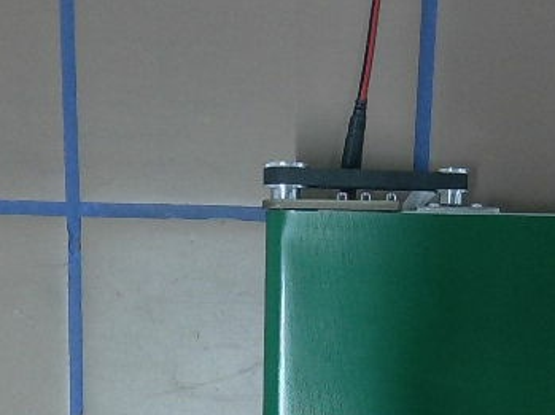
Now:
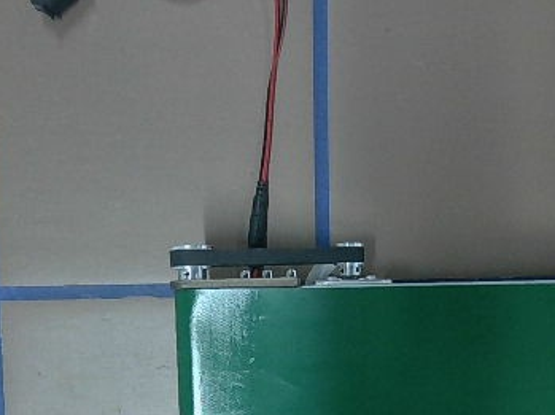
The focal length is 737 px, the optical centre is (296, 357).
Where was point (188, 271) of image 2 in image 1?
[281, 190]
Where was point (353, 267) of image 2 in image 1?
[456, 195]
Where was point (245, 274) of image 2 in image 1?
[342, 196]
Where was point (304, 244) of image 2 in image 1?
[402, 167]
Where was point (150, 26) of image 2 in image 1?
out of view
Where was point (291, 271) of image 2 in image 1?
[391, 194]
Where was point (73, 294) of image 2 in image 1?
[156, 213]
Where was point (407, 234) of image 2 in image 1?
[513, 163]
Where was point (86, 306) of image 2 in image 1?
[169, 226]
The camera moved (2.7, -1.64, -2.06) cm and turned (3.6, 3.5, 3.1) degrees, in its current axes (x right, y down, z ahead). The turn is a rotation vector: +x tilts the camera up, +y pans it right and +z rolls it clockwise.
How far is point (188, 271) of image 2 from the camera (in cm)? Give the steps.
Match in image 1: (281, 190)
Lens distortion: small
Without the rotation = (281, 190) rotated by (-3.6, -3.5, -3.1) degrees = (229, 240)
Parallax in x = 229 - 188 = 41 px
Pixels from centre = 229 - 296 = -67 px
Depth = (focal length · move right - pixels from centre · move ahead) / parallax = (737 · 2.7 - (-67) · (-2.06)) / 41 = (1989.9 - 138.02) / 41 = 1851.88 / 41 = 45.2 cm
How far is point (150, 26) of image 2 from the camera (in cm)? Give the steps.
Match in image 1: out of view, so can't triangulate
Depth by eye ≈ 50.8 cm
